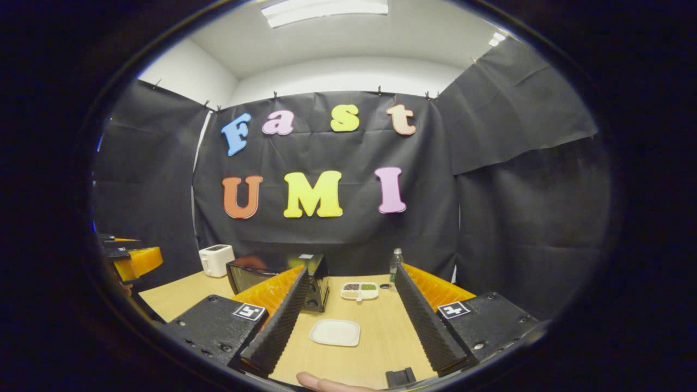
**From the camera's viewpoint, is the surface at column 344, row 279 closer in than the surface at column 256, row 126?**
yes

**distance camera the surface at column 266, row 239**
38.6 in

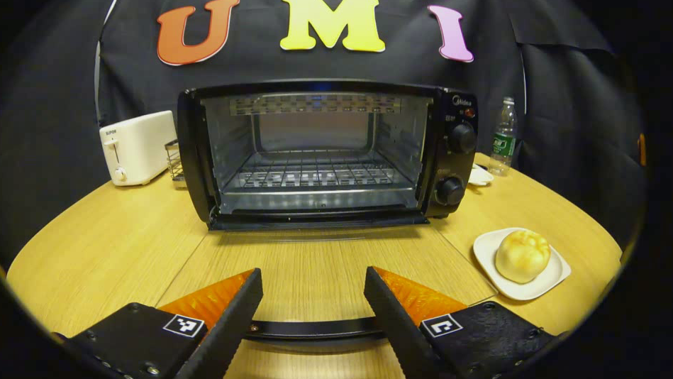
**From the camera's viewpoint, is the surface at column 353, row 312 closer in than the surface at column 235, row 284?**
no

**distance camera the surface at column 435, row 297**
4.0 in

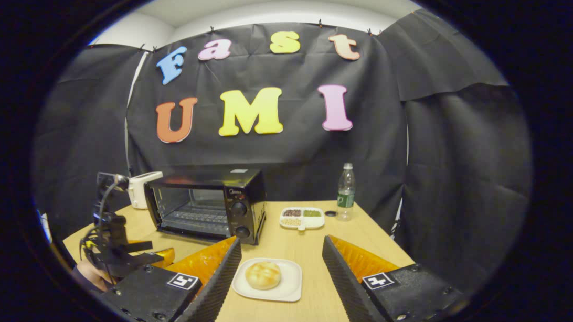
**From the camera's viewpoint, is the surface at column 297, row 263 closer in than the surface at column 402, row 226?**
yes

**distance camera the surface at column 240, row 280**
10.1 in

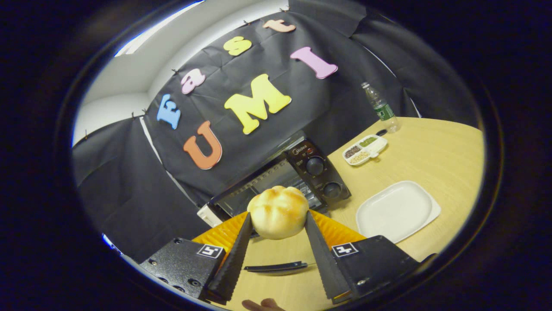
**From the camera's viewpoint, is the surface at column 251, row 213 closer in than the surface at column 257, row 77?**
yes

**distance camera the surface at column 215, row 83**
30.0 in

